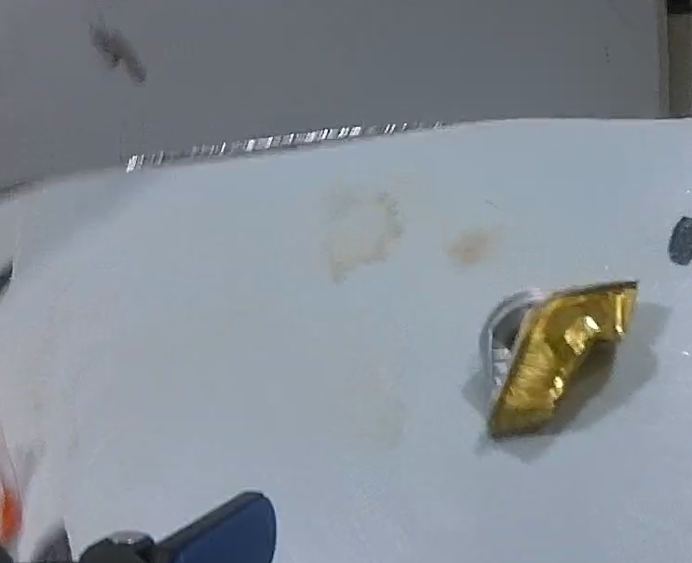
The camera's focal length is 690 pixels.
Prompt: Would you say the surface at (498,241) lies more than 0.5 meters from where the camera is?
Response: no

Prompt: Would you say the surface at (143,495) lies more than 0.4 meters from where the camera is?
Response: no

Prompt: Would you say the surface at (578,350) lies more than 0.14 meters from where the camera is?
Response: yes

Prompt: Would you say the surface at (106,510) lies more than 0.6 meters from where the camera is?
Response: no

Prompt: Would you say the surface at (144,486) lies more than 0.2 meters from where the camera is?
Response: yes

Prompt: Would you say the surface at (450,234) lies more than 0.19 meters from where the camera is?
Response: yes

